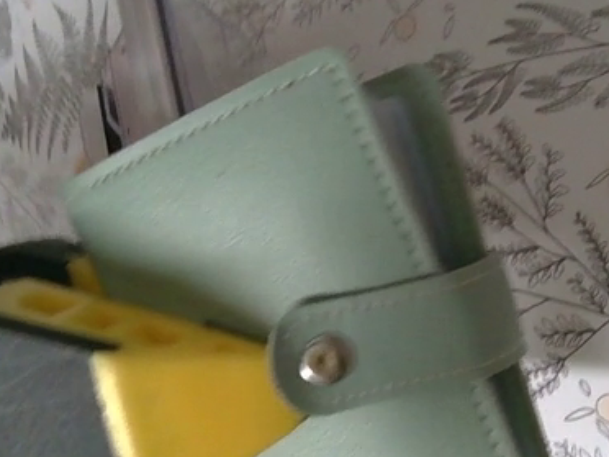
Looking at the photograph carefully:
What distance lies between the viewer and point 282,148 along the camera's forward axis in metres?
0.117

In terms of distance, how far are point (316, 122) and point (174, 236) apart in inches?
1.44

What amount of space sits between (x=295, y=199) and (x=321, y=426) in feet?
0.155

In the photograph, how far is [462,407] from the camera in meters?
0.119

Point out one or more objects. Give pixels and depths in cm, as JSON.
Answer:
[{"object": "card holder", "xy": [269, 213], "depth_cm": 12.1}, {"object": "silver snap", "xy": [324, 361], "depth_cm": 11.8}]

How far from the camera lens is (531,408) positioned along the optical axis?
125 mm

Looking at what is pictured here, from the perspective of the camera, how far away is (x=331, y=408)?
0.119m

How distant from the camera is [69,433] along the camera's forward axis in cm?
11.3

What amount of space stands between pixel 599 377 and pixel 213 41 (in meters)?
0.181

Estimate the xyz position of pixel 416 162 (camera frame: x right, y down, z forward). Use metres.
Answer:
(0.022, -0.013, 0.127)

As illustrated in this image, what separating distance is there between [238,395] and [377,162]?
50 millimetres

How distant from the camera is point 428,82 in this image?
4.98 inches

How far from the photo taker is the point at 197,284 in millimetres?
129

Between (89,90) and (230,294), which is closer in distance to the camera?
(230,294)

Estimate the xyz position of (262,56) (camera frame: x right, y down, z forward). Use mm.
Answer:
(-18, -75, 290)

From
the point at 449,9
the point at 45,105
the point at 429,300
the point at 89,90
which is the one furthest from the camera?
the point at 45,105

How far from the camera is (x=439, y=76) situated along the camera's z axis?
0.224 metres

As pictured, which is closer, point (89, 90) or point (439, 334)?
point (439, 334)
